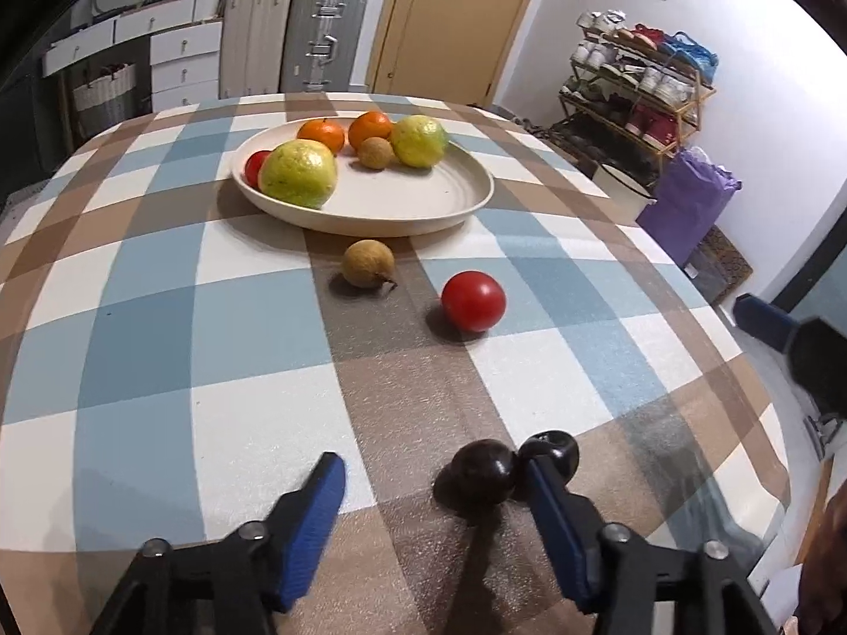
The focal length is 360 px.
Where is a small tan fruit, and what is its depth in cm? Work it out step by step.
Pixel: (368, 263)
Opposite edges: (341, 265), (394, 262)
Size in pixels = sqrt((394 - 341)^2 + (265 - 262)^2) = 53 px
Real size: about 2.6 cm
Distance = focal length * real size / size in pixels = 360 * 2.6 / 53 = 17.7 cm
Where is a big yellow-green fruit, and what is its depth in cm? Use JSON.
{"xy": [299, 172], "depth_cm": 16.7}
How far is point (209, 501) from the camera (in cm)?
10.5
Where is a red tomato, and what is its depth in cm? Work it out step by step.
Pixel: (472, 297)
Opposite edges: (451, 278), (496, 323)
Size in pixels = sqrt((496 - 451)^2 + (323 - 278)^2) = 64 px
Real size: about 3.1 cm
Distance = focal length * real size / size in pixels = 360 * 3.1 / 64 = 17.4 cm
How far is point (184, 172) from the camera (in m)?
0.214
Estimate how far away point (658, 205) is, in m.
1.093
